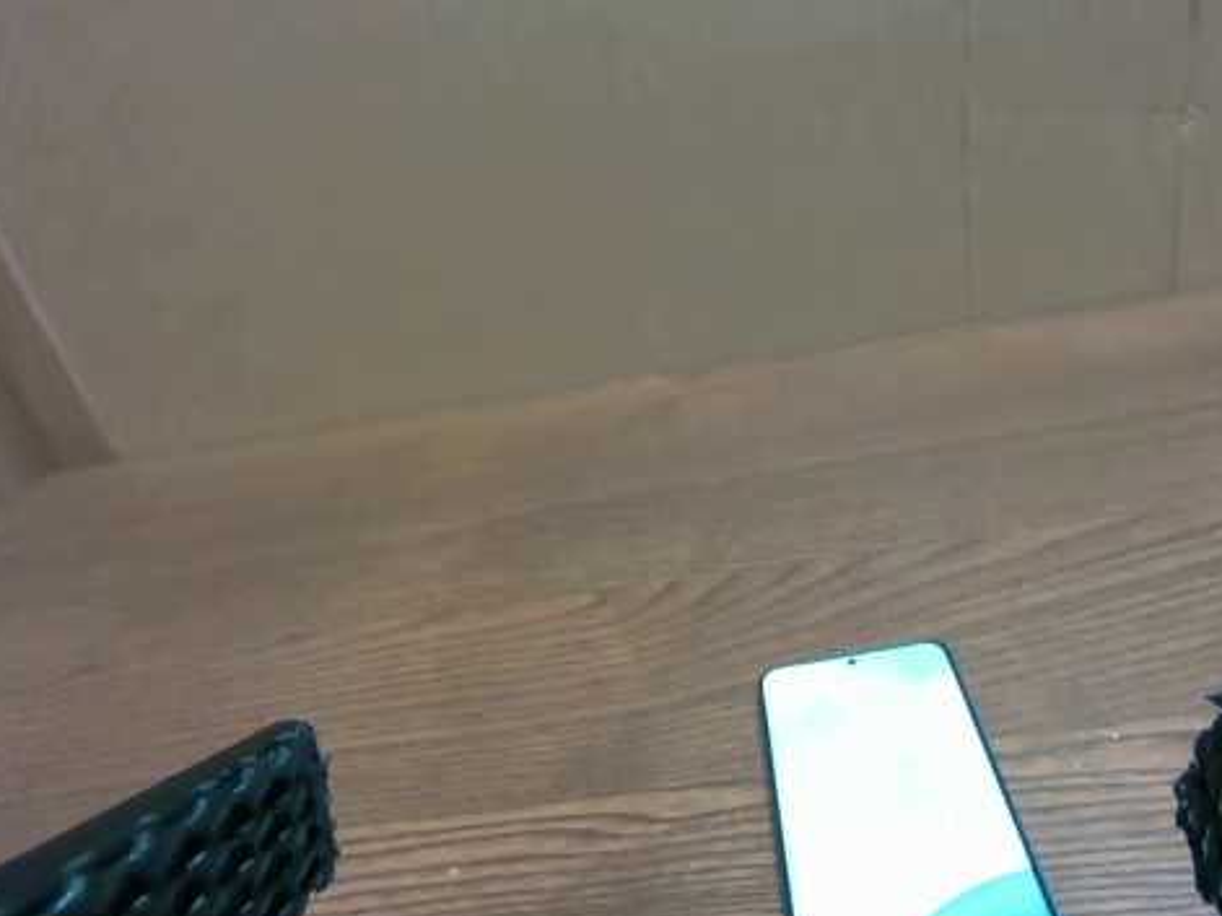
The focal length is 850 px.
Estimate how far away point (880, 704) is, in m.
0.309
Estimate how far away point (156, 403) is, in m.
0.636
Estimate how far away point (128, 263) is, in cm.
58.5
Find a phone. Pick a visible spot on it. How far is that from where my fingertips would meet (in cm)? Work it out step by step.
Where the fingertips would meet: at (725, 767), depth: about 9.5 cm
Phone: at (901, 839), depth: about 26.1 cm
Ahead = object depth - fingertip depth = 26.1 - 9.5 = 16.6 cm
Right of the fingertips: about 5.3 cm
Down from the fingertips: about 8.2 cm
Straight-line distance = sqrt(ahead^2 + right^2 + down^2) = sqrt(16.6^2 + 5.3^2 + 8.2^2) = 19.3 cm
